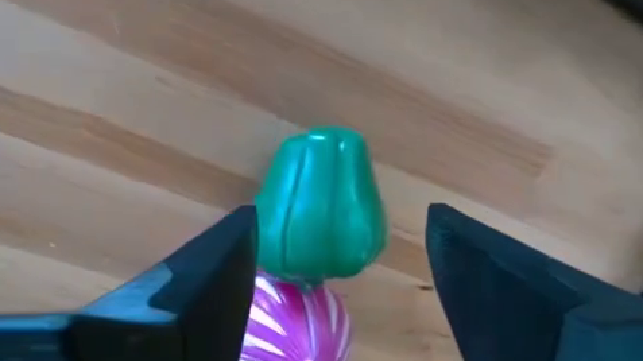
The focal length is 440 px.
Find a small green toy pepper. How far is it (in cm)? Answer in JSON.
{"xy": [322, 232], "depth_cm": 13.8}
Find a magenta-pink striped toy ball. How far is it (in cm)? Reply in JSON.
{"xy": [295, 348], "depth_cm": 15.1}
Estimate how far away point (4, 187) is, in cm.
15.4
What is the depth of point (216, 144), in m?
0.164
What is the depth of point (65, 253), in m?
0.166
